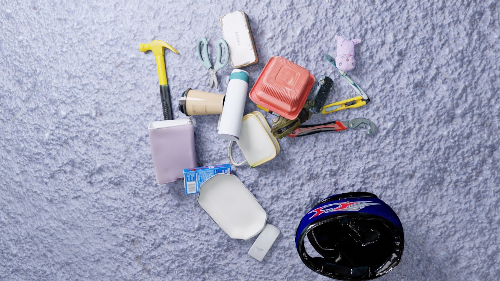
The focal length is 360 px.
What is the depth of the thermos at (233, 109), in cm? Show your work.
Opposite edges: (240, 69), (227, 140)
Real size across the view ≈ 22.7 cm
Size in pixels = √((240 - 227)² + (140 - 69)²) = 72 px
Depth = focal length × real size / size in pixels = 360 × 22.7 / 72 = 113.5 cm
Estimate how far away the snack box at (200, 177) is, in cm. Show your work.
Opposite edges: (183, 178), (230, 172)
Real size across the view ≈ 15.9 cm
Size in pixels = √((230 - 183)² + (178 - 172)²) = 47 px
Depth = focal length × real size / size in pixels = 360 × 15.9 / 47 = 121.8 cm
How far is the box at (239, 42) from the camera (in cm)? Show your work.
Opposite edges: (231, 12), (246, 66)
Real size across the view ≈ 17.7 cm
Size in pixels = √((246 - 231)² + (66 - 12)²) = 56 px
Depth = focal length × real size / size in pixels = 360 × 17.7 / 56 = 113.8 cm
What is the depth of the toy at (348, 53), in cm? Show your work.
Opposite edges: (346, 39), (346, 72)
Real size across the view ≈ 10.0 cm
Size in pixels = 72 - 39 = 33 px
Depth = focal length × real size / size in pixels = 360 × 10.0 / 33 = 109.1 cm
